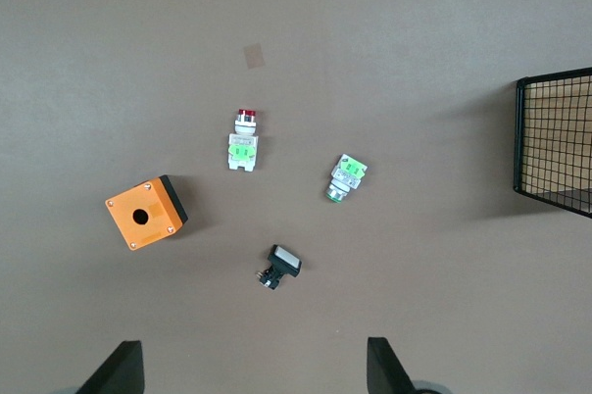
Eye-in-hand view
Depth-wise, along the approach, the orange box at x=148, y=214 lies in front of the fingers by 341 millimetres.
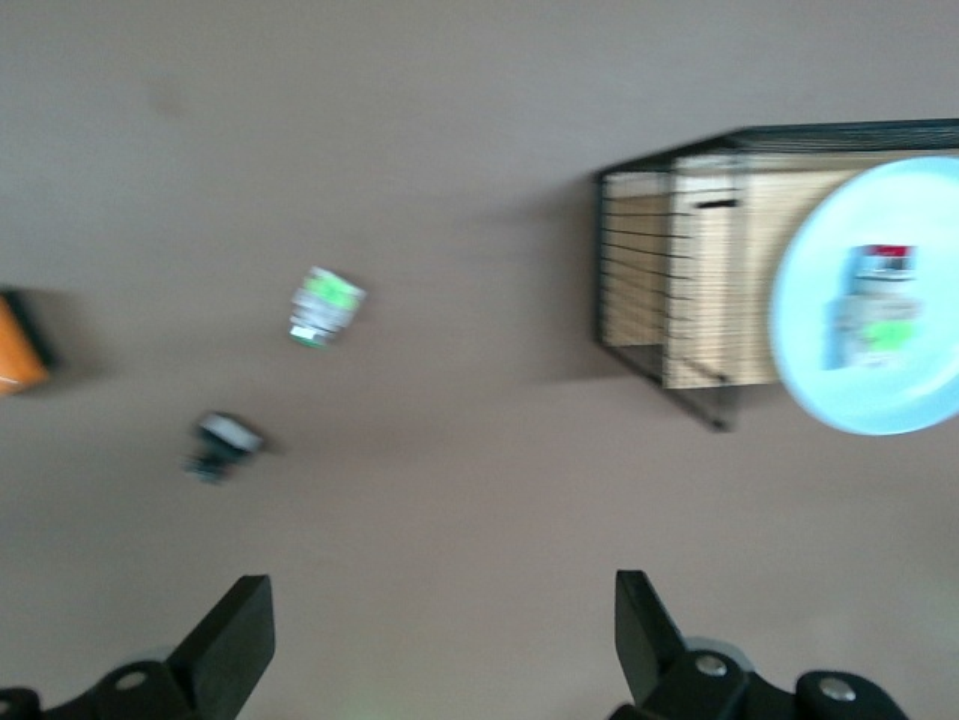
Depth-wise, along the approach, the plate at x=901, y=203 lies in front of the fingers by 225 millimetres.
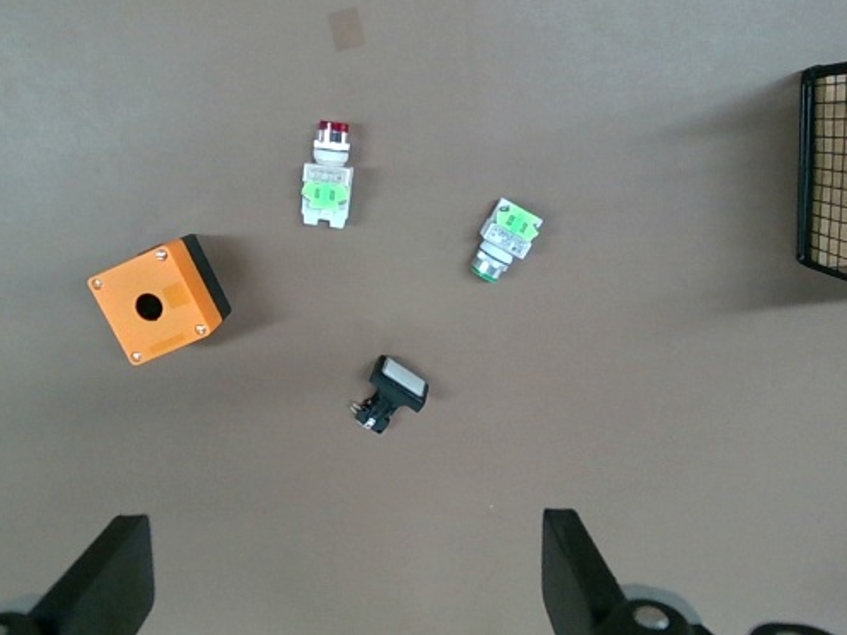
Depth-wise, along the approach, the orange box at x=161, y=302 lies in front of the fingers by 350 millimetres.
